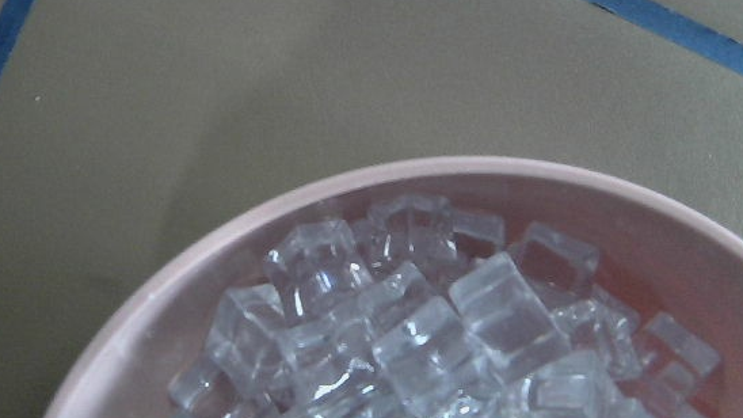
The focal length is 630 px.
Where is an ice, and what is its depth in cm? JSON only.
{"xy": [502, 311], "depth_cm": 16.4}
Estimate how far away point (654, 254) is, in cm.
16.1
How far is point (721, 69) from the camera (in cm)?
22.8
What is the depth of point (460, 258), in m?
0.18
